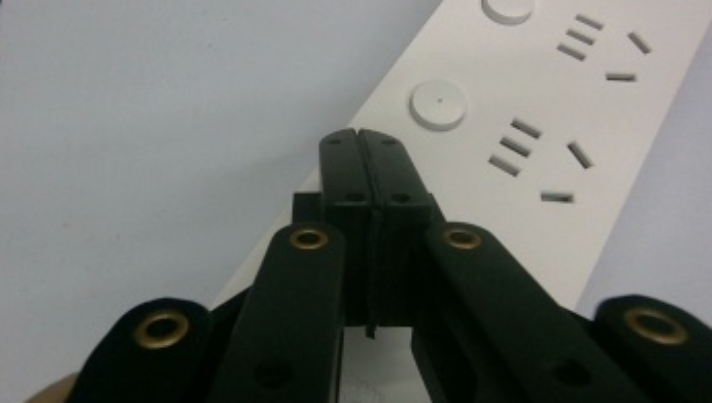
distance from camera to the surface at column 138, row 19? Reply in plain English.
Approximately 0.171 metres.

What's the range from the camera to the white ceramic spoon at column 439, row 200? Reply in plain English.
I can't tell, because I don't see any white ceramic spoon.

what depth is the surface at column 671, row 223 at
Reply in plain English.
0.148 metres.

